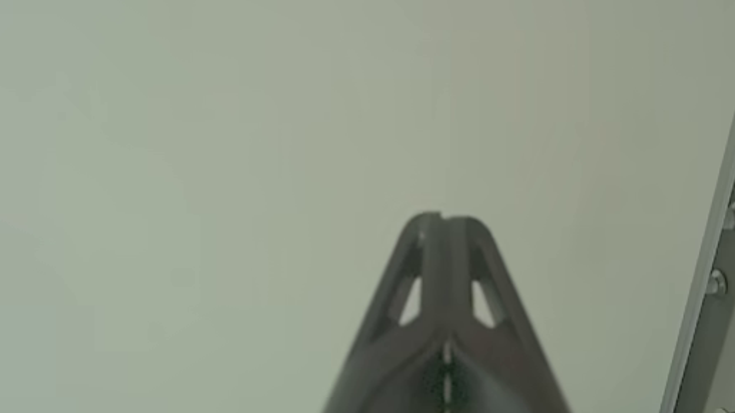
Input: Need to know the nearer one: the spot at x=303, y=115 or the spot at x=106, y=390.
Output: the spot at x=303, y=115
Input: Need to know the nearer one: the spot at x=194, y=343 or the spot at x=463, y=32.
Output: the spot at x=463, y=32
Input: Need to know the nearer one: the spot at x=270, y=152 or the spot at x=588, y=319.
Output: the spot at x=270, y=152
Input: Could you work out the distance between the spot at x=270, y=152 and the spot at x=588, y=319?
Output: 16.8 inches
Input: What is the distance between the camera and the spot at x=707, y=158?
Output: 28.6 inches
